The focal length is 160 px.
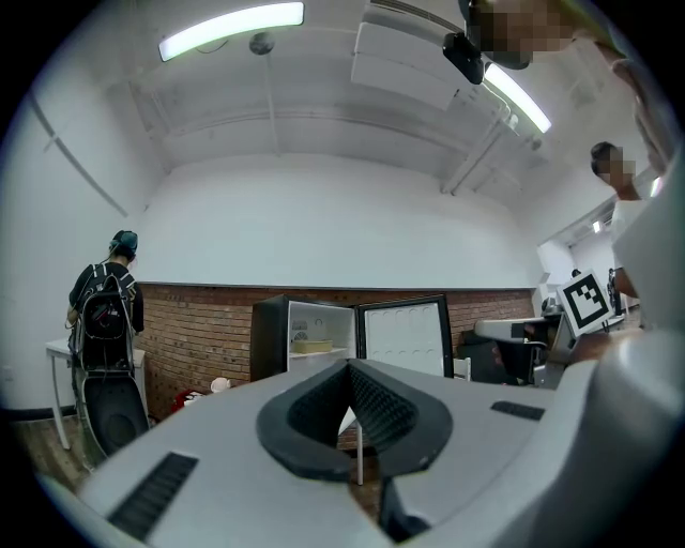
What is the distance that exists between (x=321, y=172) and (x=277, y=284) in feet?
4.186

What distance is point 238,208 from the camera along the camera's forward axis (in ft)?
4.274

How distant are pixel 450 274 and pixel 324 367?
1.729 meters

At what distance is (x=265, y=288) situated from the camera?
120.1cm

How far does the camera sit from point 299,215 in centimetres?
136.6

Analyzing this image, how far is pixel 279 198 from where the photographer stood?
139.5 cm

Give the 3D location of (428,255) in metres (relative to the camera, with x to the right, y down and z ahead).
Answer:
(0.826, -0.190, 1.465)

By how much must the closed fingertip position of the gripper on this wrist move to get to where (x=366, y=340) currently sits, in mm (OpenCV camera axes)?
(99, 260, 617)

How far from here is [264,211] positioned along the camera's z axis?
132.9 centimetres

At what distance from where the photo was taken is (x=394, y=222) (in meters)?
1.511

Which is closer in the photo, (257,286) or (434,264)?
(257,286)

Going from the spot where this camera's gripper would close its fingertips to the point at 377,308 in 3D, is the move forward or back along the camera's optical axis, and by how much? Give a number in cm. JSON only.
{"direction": "forward", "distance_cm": 63.7}

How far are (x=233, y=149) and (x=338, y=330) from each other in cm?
231.4

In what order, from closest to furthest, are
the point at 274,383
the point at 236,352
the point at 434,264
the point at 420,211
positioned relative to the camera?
the point at 274,383 < the point at 236,352 < the point at 434,264 < the point at 420,211

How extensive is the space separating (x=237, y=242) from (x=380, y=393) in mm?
1500

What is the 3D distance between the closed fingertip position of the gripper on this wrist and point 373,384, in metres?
0.032

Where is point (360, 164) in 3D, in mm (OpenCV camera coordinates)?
(195, -1333, 1721)

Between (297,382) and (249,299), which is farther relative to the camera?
(249,299)

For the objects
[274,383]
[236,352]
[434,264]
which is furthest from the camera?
[434,264]

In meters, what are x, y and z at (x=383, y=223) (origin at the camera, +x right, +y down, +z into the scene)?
(0.381, -0.495, 1.485)

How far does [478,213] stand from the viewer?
6.107 ft

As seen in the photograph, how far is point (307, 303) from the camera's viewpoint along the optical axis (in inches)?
23.86

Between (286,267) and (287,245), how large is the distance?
0.187 metres

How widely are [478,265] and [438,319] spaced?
1.550m

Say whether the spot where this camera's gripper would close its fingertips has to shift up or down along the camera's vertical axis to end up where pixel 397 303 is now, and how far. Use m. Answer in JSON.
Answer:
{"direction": "down", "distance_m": 0.077}

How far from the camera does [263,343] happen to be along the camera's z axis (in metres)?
0.579

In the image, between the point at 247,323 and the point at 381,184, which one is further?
the point at 381,184
